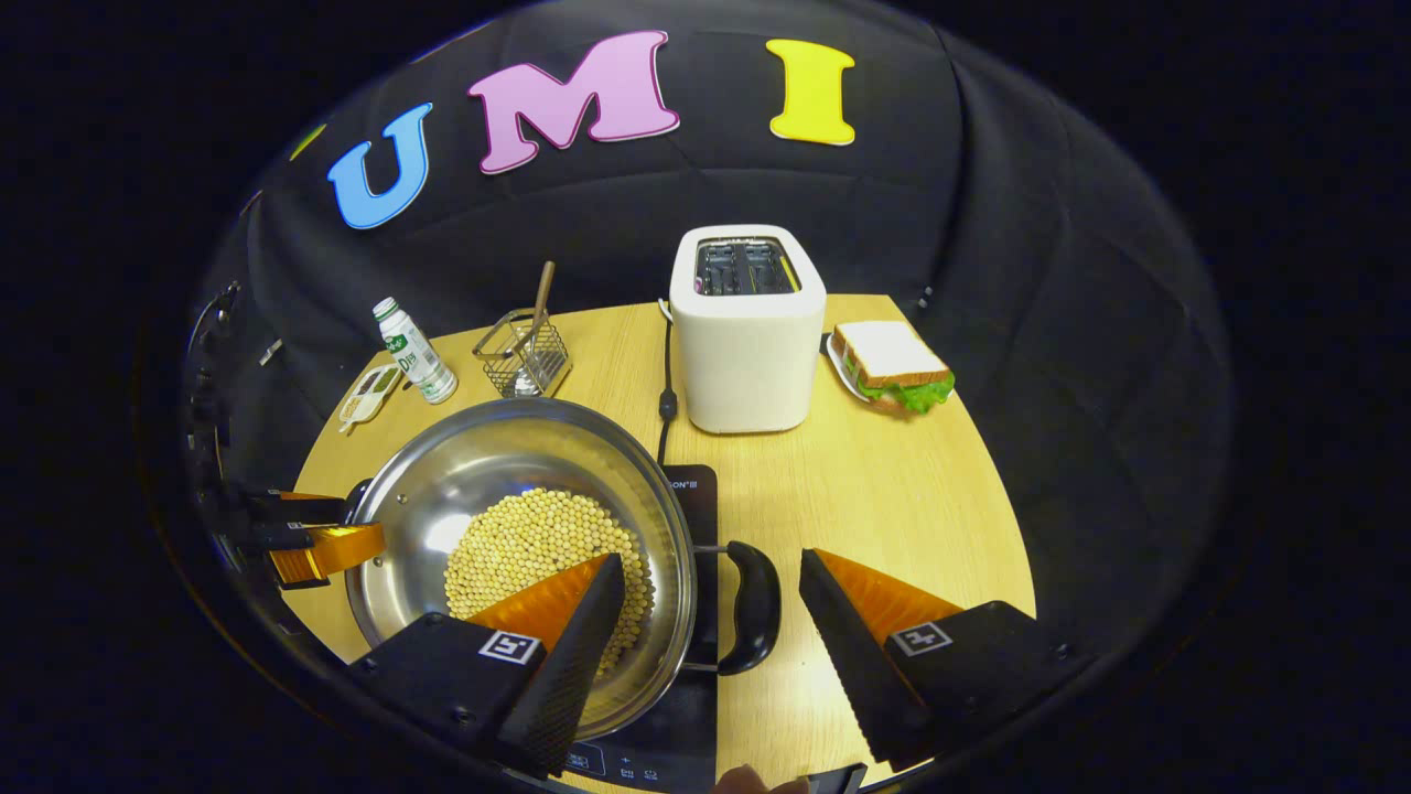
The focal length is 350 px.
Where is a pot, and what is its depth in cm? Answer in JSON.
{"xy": [516, 444], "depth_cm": 23.8}
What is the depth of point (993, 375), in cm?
58.1
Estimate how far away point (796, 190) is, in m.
0.528
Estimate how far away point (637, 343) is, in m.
0.498
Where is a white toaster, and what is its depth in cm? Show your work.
Position in the image: (746, 285)
Edges: (675, 329), (821, 329)
Apparent size = 821 - 675 = 146 px
Actual size ≈ 11.2 cm
Depth = focal length · actual size / apparent size = 350 · 11.2 / 146 = 26.8 cm
